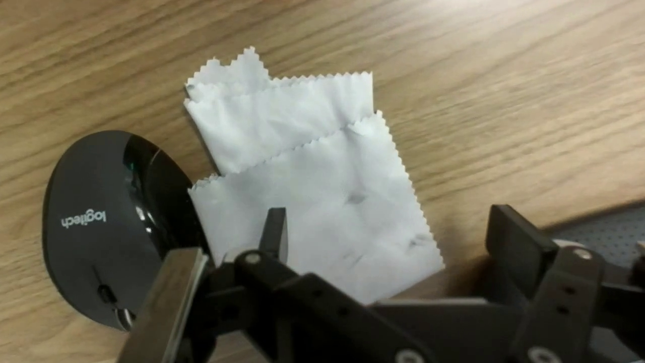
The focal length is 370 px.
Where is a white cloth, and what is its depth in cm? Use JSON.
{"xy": [312, 172], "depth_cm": 19.3}
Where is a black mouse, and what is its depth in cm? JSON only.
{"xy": [95, 222], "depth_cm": 15.8}
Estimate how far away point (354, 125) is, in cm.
18.8
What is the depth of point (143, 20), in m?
0.182
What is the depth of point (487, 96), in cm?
18.5
